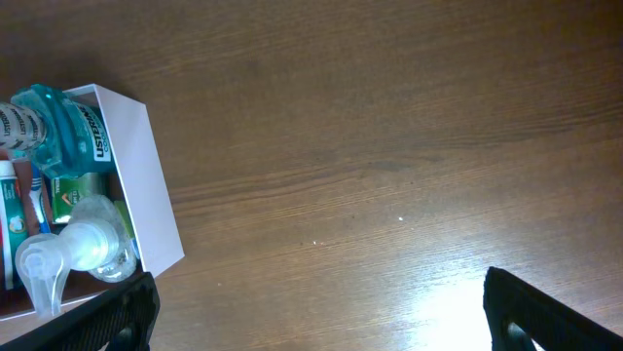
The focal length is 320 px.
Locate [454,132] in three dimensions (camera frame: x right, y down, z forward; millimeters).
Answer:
(178, -52, 386)

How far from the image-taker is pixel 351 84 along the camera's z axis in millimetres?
383

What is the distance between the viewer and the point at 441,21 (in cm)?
38.4

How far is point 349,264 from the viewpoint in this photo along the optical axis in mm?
387

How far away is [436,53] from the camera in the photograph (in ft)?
1.262

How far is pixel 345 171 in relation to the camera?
0.385m

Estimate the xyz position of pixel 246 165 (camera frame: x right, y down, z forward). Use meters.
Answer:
(-0.075, -0.011, 0.383)

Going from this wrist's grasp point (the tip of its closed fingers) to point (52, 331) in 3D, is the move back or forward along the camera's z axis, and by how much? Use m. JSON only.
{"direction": "back", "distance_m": 0.034}

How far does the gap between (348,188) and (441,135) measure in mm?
131

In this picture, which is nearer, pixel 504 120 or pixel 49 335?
pixel 49 335

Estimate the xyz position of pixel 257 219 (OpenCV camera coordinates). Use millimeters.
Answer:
(-62, 55, 384)

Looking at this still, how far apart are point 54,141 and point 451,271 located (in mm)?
428

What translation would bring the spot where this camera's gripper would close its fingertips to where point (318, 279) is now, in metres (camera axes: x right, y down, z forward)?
(0.013, 0.093, 0.292)

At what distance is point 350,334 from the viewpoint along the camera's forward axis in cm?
38.8

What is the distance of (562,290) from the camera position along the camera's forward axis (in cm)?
39.1

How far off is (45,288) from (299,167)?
255mm

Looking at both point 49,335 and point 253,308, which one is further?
point 253,308

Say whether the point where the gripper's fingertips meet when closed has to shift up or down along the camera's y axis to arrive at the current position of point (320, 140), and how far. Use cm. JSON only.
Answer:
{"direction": "up", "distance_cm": 7.5}

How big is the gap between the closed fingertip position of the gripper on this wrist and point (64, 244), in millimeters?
229

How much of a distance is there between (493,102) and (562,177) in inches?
5.03

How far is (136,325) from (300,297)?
33.1 centimetres

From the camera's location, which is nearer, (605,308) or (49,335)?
(49,335)

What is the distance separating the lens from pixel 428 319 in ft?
1.278

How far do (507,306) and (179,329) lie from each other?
0.403m

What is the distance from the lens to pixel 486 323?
0.279ft
